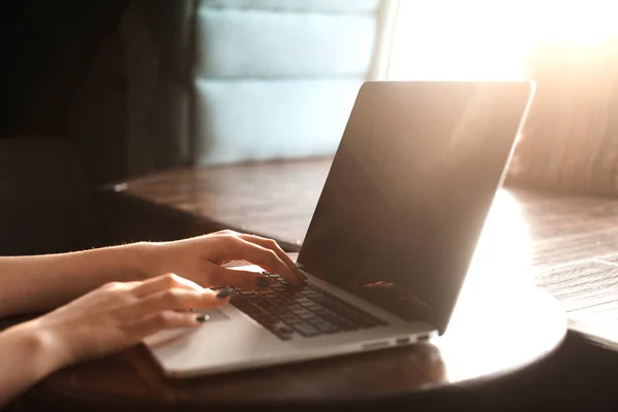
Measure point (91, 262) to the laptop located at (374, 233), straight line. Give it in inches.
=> approx. 9.8 in
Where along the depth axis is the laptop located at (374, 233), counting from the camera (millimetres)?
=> approx. 1005 mm
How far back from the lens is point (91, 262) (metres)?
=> approx. 0.987 m
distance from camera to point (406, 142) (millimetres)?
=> approx. 990 mm
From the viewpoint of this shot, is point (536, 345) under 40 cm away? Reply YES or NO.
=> NO
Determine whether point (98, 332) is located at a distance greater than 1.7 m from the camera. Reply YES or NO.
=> NO
